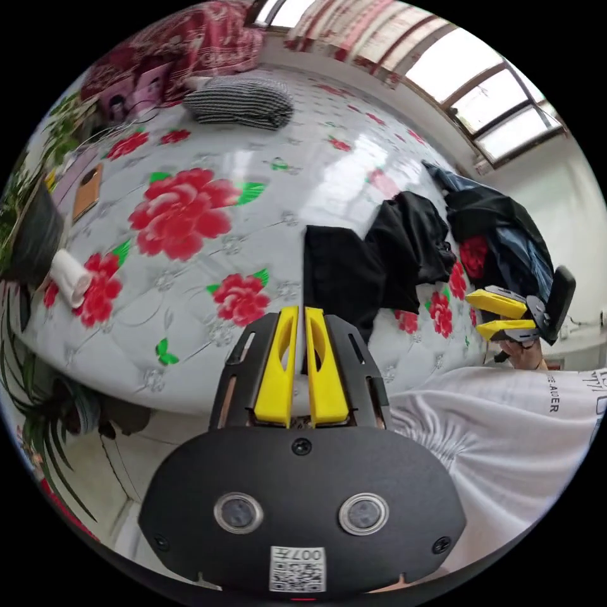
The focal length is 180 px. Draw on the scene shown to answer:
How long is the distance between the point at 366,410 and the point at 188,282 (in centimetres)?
27.0

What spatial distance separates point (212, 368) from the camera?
0.215 meters

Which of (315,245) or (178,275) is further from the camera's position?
(315,245)

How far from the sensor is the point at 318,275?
0.300m

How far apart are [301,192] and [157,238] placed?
0.286 meters

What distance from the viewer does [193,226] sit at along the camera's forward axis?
241 millimetres

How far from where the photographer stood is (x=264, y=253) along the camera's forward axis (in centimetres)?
27.7

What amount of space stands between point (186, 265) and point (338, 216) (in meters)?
0.305

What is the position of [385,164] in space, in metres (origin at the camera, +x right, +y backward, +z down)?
(0.296, -0.488, -0.533)

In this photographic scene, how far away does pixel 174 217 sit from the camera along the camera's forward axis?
23.1cm

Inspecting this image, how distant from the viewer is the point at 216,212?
10.12 inches

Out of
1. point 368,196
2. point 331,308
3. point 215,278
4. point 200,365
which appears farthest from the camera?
point 368,196

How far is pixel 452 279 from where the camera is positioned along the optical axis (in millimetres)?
474

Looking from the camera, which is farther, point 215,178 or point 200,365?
point 215,178

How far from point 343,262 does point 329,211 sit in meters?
0.125

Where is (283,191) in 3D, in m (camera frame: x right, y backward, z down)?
(-0.043, -0.310, -0.233)

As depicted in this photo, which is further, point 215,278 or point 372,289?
point 372,289

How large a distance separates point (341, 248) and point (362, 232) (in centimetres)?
9.7

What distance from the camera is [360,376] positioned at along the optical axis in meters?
0.075

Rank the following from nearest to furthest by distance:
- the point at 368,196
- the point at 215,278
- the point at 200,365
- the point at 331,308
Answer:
1. the point at 200,365
2. the point at 215,278
3. the point at 331,308
4. the point at 368,196

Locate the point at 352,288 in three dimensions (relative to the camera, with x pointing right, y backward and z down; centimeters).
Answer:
(8.4, -30.8, -3.7)

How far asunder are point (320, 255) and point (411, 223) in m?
0.277

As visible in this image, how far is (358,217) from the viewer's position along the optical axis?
36.5cm
